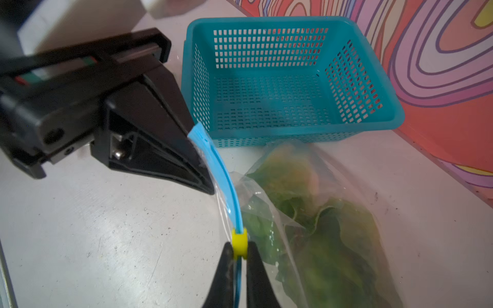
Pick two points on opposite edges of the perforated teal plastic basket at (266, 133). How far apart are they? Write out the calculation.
Physical size ≈ 36.1 cm
Edge pixels: (183, 84), (385, 74)
Apparent size = √((385 − 183)² + (84 − 74)²) = 202 px
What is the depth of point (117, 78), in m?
0.092
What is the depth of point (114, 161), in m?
0.123
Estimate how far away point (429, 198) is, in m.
0.337
